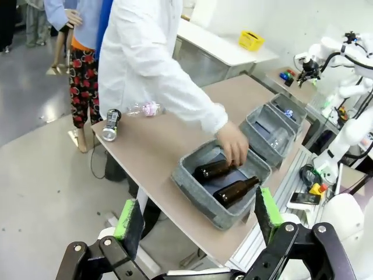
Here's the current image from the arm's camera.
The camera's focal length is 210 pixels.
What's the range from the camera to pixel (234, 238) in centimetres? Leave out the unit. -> 55.4
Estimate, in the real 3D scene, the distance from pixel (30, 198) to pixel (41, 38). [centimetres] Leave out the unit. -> 267.1
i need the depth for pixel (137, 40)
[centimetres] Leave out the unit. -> 54.3
